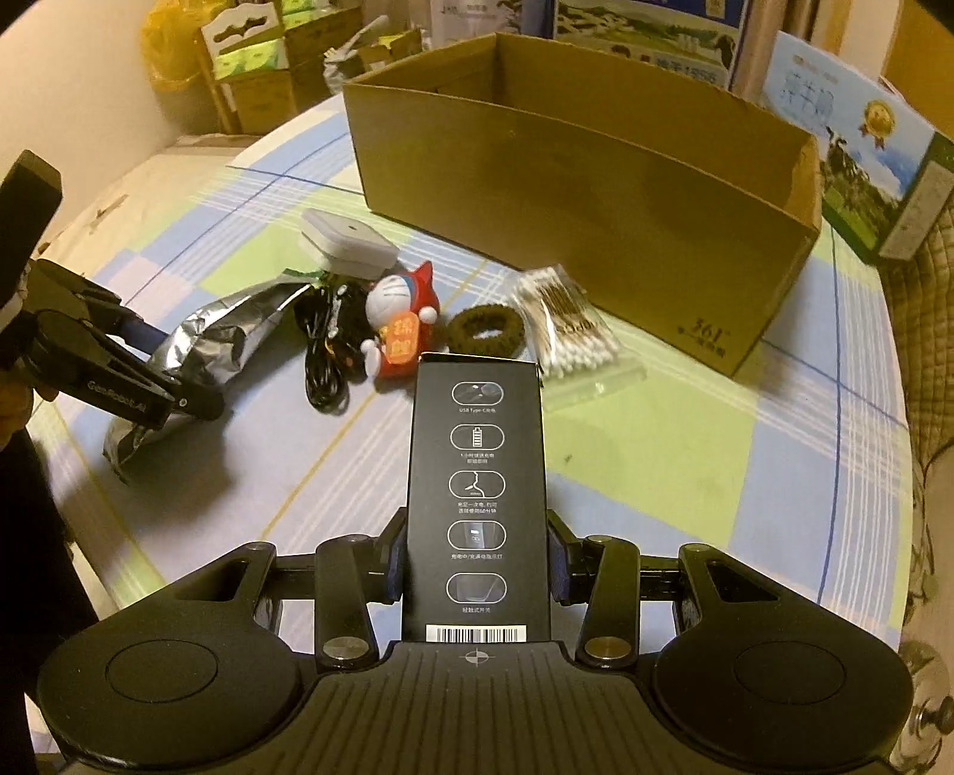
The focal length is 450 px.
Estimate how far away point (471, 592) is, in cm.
10.6
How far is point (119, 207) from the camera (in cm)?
97.0
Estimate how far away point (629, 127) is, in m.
0.354
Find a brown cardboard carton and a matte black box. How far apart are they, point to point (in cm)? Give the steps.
Brown cardboard carton: at (677, 200), depth ≈ 19.7 cm
Matte black box: at (475, 585), depth ≈ 10.7 cm
Offset in the image plane ≈ 18.6 cm
Depth offset = 19.7 − 10.7 = 9.0 cm
Total distance = √(offset in the image plane² + depth offset²) = √(18.6² + 9.0²) = 20.7 cm
